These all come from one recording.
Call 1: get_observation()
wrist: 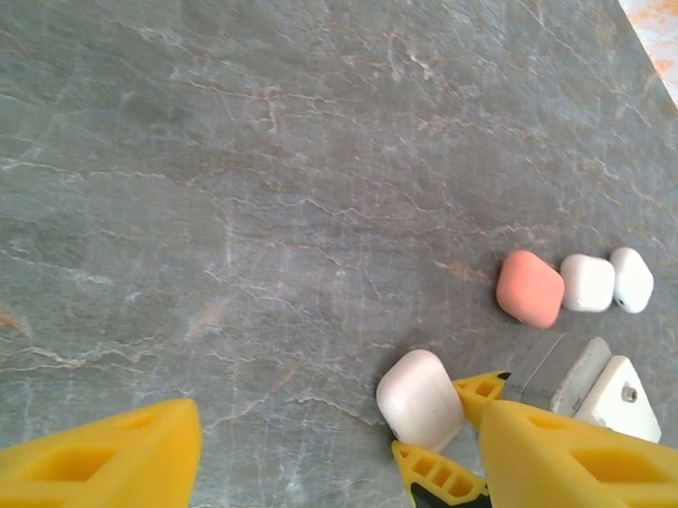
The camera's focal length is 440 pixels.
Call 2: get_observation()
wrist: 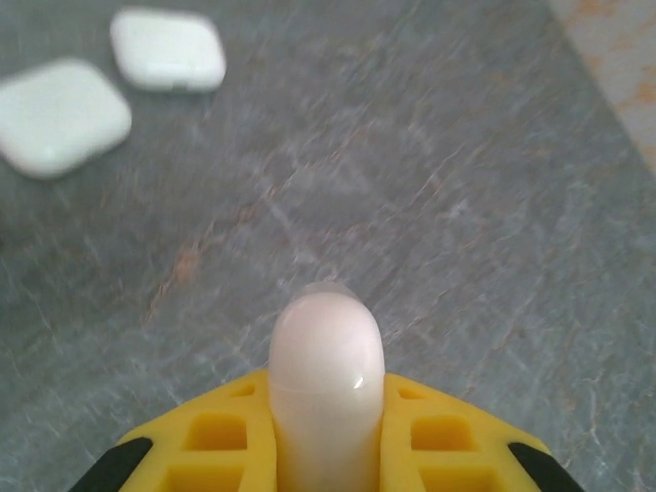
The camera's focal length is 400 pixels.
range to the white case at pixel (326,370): 6.5cm
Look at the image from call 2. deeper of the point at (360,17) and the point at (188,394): the point at (360,17)
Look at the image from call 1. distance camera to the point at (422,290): 26.5cm
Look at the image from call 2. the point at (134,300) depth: 18.8cm
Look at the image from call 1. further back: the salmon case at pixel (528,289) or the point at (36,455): the salmon case at pixel (528,289)
